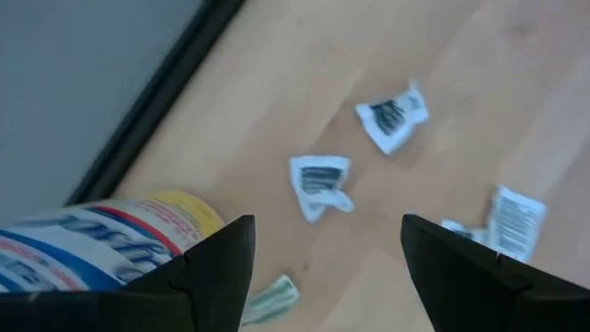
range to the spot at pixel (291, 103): 0.248 m.
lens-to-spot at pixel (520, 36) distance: 0.249 m.
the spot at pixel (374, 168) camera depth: 0.250 m.
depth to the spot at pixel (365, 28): 0.249 m.
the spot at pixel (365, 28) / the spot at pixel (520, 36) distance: 0.128 m.
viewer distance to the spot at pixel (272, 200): 0.249 m.
